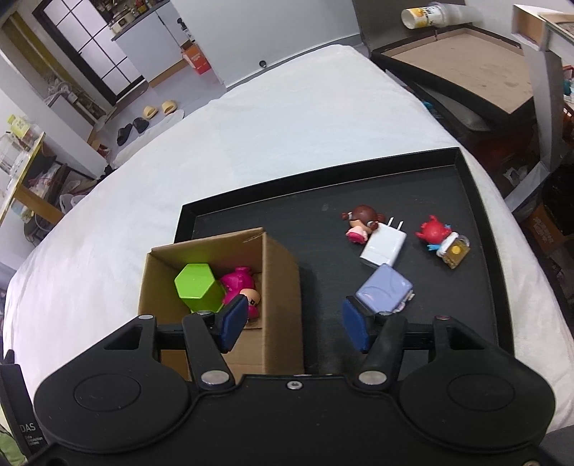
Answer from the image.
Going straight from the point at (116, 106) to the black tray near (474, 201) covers 3500 millimeters.
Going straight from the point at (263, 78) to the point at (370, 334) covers 637 millimeters.
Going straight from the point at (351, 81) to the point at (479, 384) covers 534 millimeters.
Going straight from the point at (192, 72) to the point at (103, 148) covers 1011 millimeters.
